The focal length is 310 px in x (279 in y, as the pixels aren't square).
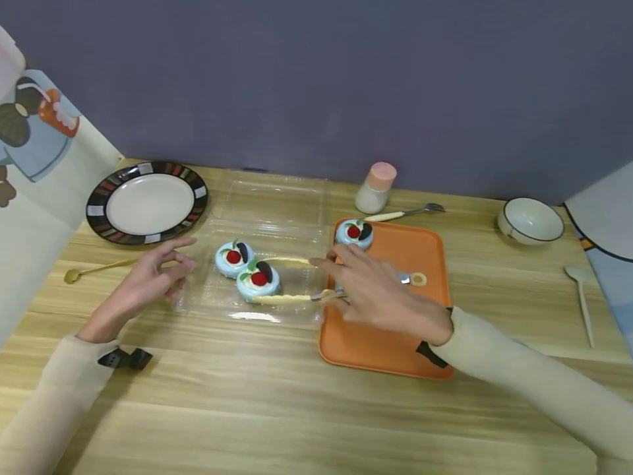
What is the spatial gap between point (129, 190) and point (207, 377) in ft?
1.33

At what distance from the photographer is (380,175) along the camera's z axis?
571mm

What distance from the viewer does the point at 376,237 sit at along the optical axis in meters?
0.60

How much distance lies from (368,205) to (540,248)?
365 millimetres

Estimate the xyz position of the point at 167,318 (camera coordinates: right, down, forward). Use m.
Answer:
(-0.243, 0.147, 0.490)

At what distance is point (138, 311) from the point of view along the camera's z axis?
41.0 centimetres

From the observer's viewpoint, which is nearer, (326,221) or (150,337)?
(150,337)

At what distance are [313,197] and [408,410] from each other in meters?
0.44

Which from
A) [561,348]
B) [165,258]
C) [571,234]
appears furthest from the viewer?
[571,234]

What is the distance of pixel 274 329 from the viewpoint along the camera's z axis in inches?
19.89

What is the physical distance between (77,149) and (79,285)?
0.28m

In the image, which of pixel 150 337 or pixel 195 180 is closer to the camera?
pixel 150 337

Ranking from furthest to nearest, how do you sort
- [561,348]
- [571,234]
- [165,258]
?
1. [571,234]
2. [561,348]
3. [165,258]

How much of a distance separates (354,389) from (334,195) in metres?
0.41

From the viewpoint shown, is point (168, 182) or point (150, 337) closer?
point (150, 337)

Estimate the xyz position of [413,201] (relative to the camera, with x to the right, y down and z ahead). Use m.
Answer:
(0.204, -0.084, 0.663)

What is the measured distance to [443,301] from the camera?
55.3cm

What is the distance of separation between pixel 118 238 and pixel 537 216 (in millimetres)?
824

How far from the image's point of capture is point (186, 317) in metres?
0.50

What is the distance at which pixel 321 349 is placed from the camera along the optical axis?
0.49m

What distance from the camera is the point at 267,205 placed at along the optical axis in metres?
0.63

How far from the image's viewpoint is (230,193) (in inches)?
24.64

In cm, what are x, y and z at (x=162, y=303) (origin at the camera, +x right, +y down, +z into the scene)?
(-25.8, 12.3, 50.5)
